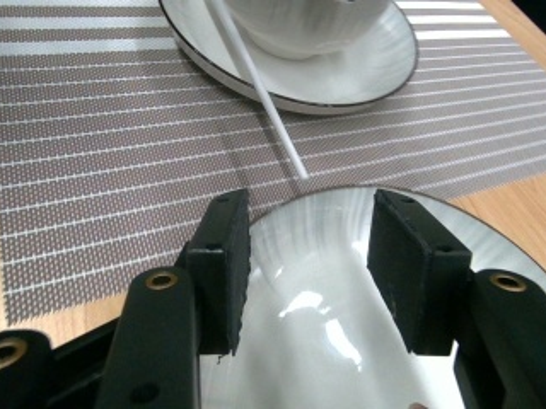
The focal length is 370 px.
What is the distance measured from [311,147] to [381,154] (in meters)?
0.048

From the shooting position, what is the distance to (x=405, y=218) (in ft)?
0.276

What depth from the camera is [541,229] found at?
9.54 inches

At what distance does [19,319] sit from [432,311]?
149 millimetres

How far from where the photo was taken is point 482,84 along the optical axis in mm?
316

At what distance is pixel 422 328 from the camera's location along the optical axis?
7.6 cm

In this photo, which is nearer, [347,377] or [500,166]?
[347,377]

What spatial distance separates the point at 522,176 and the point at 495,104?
74 mm

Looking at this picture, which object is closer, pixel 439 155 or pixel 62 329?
pixel 62 329

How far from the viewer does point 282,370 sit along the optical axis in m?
0.147

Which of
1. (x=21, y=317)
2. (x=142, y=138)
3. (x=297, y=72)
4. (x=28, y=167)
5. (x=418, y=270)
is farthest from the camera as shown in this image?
(x=297, y=72)

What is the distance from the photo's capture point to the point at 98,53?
8.81 inches

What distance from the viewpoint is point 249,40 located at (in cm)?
25.2

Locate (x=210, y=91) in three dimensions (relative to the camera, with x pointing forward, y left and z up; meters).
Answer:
(0.231, 0.039, 0.071)

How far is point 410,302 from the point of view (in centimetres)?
7.9

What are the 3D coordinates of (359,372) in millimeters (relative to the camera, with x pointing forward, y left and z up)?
(156, -36, -71)

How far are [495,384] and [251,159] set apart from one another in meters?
0.167

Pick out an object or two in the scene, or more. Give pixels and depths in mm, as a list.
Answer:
- white stick (255, 80): 192 mm
